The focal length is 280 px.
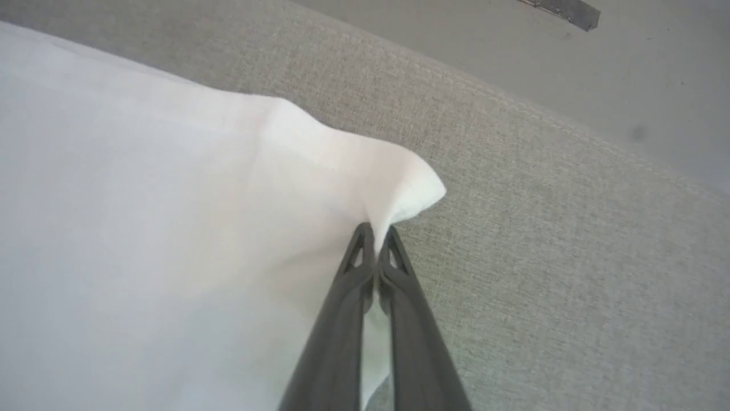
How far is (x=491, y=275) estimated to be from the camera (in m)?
0.127

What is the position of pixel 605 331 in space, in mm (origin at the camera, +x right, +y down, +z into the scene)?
(114, 61, 129)

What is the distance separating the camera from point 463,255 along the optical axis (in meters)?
0.127

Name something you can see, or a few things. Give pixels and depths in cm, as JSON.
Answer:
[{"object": "garment", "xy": [171, 228], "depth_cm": 10.1}]

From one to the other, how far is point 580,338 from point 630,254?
50mm

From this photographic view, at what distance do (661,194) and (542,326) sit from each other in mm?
100

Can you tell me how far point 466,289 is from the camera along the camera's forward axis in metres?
0.125

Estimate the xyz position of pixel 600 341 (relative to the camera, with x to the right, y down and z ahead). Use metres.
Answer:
(0.111, 0.065, 0.128)

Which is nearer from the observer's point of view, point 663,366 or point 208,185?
point 208,185

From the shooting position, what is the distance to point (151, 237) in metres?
0.100

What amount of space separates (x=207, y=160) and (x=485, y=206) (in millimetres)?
119

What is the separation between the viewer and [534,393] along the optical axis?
121mm

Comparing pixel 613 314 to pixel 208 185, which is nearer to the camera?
pixel 208 185

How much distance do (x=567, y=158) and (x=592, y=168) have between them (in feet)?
0.048

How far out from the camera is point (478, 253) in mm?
128

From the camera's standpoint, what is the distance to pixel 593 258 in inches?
5.27

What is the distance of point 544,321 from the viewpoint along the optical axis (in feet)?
0.418
